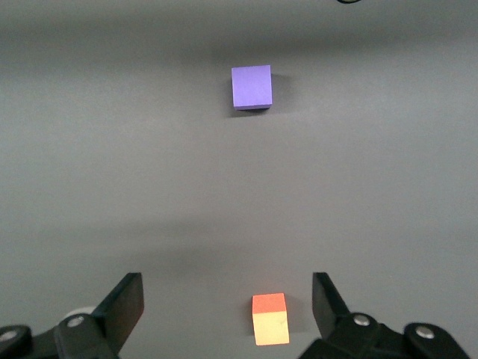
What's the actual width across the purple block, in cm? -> 6.2 cm.
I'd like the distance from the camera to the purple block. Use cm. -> 45.6 cm.
